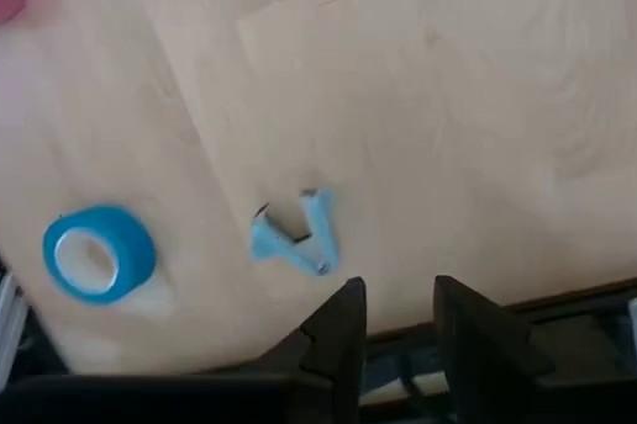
**What's the depth to the blue staple remover? No need to be exact. Tell me briefly.**
Looks like 0.24 metres.

**Is the blue tape roll's width under 0.1 metres? (Y/N)**
Y.

**Estimate depth: the blue tape roll. No need to be exact. Answer in a sentence.**
I'd estimate 0.25 metres.

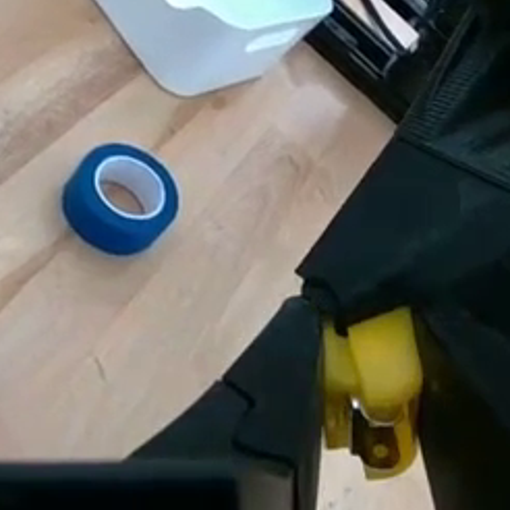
**What's the depth to the blue roll? No need to be exact. Tell me briefly.**
Looks like 0.37 metres.

**Is the blue roll's width under 0.1 metres? (Y/N)**
Y.

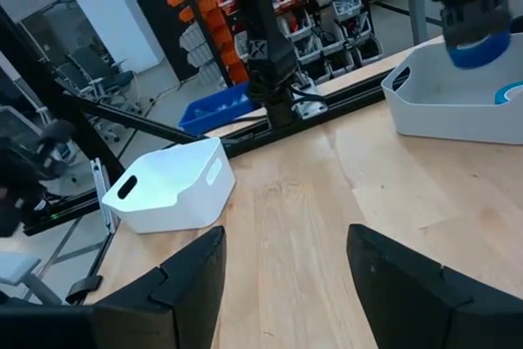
**What's the depth to the white bin at pixel <165, 181>? No need to be exact. Tell me briefly.**
Looks like 0.61 metres.

**Is the white bin at pixel <165, 181>'s width under 0.5 metres? (Y/N)**
Y.

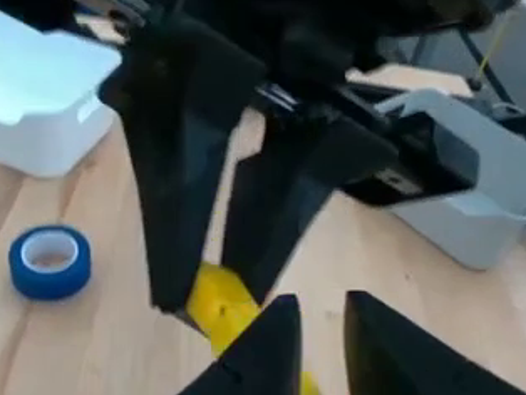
**What's the depth to the blue roll? No need to be exact. Tell me briefly.**
Looks like 0.43 metres.

